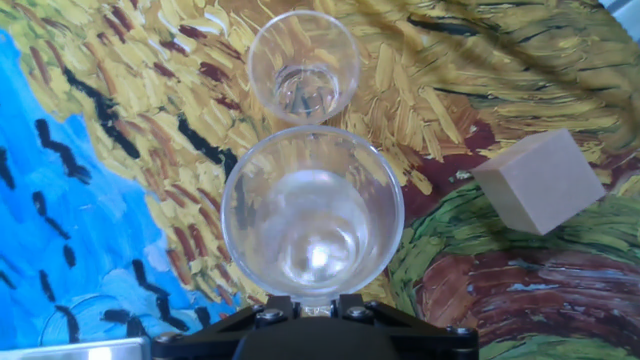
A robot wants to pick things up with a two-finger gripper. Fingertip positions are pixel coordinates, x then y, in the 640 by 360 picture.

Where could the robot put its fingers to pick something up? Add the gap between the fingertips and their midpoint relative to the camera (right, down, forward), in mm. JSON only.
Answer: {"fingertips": [[521, 236], [548, 127]], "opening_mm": 90, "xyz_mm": [170, 5, 365]}

